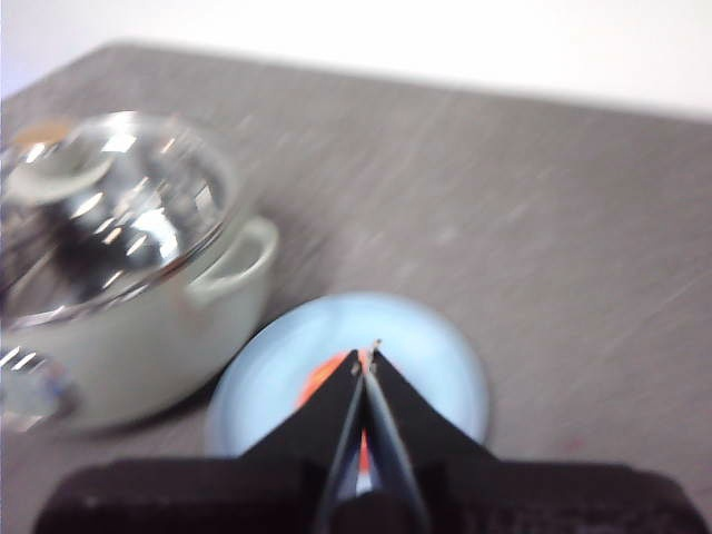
Please identify which of the plate @ (445, 356) and the point at (280, 35) is nearest the camera. the plate @ (445, 356)
For this image, is the point at (693, 115) less than 10 inches away from the camera? no
Depth ordering question: the point at (170, 324) in front of the point at (227, 95) relative to the camera? yes
